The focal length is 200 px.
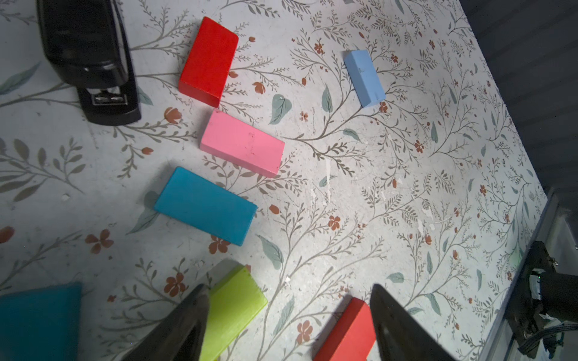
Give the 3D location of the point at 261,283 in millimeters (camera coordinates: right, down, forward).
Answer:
(-20, 74, 154)

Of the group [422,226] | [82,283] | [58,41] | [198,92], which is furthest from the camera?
[422,226]

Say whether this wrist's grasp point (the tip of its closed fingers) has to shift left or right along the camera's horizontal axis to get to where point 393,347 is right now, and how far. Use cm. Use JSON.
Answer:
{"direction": "right", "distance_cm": 4.1}

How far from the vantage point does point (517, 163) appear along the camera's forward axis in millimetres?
423

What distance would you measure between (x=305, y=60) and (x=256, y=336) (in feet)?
0.789

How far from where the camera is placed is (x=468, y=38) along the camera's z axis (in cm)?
44.1

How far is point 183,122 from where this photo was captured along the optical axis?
0.152m

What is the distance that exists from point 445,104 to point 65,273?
0.475m

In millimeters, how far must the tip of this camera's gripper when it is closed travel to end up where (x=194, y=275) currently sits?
76

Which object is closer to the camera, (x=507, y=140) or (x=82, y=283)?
(x=82, y=283)

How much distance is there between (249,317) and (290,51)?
0.226 meters

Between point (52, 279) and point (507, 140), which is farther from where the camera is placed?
point (507, 140)

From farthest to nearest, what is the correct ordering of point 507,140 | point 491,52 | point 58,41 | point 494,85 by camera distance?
point 491,52, point 494,85, point 507,140, point 58,41

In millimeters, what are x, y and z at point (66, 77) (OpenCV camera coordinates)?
(-105, -46, 96)

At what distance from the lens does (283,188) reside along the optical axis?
0.178 meters

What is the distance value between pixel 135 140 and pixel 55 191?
0.156ft

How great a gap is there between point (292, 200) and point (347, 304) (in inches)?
4.04

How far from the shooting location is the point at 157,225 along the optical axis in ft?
0.435

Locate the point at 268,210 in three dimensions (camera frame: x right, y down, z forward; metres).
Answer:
(-0.017, 0.024, 0.168)

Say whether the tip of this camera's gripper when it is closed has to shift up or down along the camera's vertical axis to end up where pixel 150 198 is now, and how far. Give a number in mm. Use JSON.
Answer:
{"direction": "up", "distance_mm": 39}

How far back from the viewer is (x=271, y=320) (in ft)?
0.501

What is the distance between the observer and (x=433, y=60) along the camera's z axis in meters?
0.348

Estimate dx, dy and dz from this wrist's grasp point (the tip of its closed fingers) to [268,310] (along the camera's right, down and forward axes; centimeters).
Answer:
(-1.5, 4.2, 5.8)

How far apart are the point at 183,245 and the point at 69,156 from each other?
0.082 m

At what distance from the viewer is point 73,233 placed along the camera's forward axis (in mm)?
115

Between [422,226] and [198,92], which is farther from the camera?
[422,226]

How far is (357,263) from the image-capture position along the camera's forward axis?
0.648 ft
